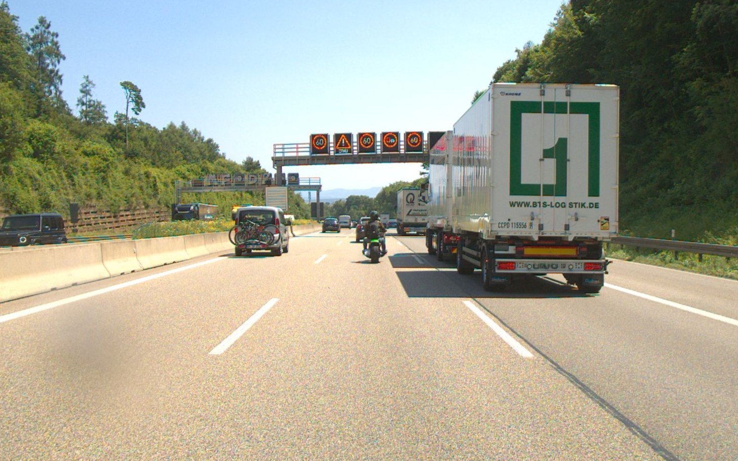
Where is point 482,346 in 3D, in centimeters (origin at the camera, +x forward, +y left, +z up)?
(951, -132, -128)

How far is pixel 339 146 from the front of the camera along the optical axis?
66.5 meters

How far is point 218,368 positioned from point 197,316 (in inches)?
165

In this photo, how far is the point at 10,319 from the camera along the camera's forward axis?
38.7 ft

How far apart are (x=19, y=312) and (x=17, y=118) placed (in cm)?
6212

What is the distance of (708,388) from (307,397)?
3.57 m

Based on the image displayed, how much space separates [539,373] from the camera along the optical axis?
26.1 feet

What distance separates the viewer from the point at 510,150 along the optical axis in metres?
15.5

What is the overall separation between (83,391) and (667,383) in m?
5.15

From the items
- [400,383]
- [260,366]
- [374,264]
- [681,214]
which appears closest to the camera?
[400,383]

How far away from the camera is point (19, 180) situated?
235ft

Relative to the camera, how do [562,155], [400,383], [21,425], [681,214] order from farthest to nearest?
[681,214]
[562,155]
[400,383]
[21,425]

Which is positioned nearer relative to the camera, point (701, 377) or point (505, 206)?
point (701, 377)

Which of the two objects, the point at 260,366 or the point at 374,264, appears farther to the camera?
the point at 374,264

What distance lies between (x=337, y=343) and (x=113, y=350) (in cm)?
250

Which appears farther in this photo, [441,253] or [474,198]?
[441,253]

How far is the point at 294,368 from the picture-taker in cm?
809

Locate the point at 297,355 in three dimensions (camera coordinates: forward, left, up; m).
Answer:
(8.88, 0.77, -1.27)

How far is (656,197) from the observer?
1526 inches

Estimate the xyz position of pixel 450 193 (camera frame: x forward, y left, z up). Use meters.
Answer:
(24.35, -2.44, 1.04)

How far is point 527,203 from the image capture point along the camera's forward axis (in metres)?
15.5

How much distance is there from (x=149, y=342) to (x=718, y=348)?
6621 millimetres

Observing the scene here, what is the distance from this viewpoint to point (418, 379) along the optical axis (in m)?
7.57
